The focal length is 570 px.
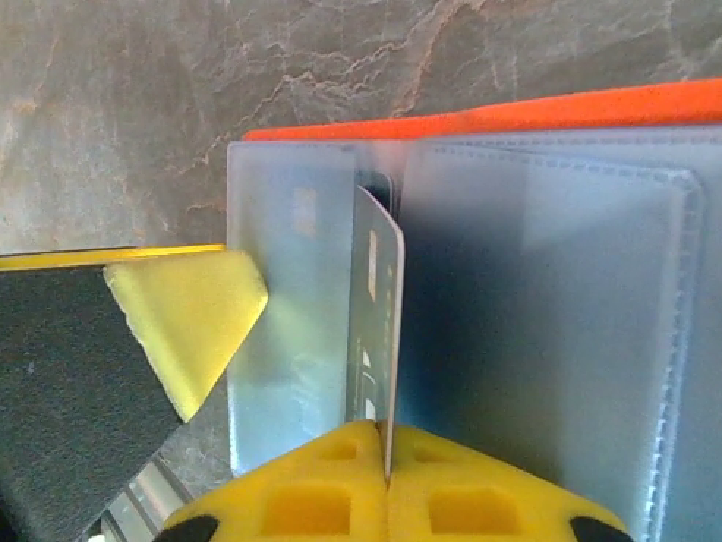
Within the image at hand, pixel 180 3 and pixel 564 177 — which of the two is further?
pixel 180 3

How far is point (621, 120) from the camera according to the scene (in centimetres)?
7.9

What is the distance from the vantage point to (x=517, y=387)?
87 mm

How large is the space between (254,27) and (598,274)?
12.1cm

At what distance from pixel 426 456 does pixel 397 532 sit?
0.064 ft

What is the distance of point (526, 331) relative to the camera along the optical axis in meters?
0.085

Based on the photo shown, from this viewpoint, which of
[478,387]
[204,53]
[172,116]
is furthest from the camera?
[172,116]

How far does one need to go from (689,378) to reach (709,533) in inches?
0.75

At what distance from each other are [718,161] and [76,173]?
0.287 metres

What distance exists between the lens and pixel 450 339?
9.9 centimetres

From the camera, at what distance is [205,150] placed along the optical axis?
182 millimetres

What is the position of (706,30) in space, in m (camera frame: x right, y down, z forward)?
(0.047, -0.033, 0.073)

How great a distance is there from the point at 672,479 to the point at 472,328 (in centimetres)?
3.6

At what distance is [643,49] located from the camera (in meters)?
0.079

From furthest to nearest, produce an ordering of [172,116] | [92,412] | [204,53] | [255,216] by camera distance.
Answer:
[172,116], [204,53], [255,216], [92,412]

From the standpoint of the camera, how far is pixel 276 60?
148mm

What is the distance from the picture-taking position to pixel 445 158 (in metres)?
0.097

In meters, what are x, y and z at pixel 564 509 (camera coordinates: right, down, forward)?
(0.023, 0.027, 0.065)

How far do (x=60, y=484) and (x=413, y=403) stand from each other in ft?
0.224

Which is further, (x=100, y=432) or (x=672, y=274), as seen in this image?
(x=100, y=432)

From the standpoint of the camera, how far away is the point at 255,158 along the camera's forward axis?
143mm

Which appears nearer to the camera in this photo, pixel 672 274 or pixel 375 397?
pixel 672 274

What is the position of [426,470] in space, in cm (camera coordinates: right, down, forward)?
(0.9, 2.6, 7.5)
